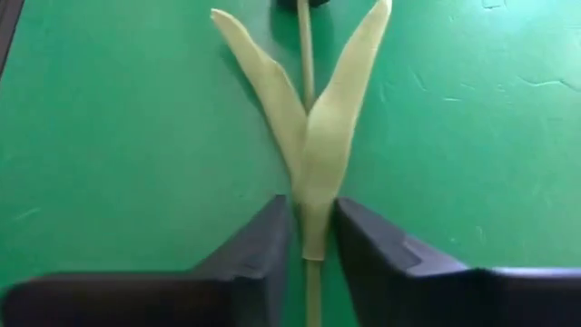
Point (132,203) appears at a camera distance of 4.2 inches.
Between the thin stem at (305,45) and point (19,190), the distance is 4.8 inches.
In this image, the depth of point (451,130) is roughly 4.6 inches.
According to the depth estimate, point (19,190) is 4.2 inches from the camera.
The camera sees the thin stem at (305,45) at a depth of 4.9 inches.
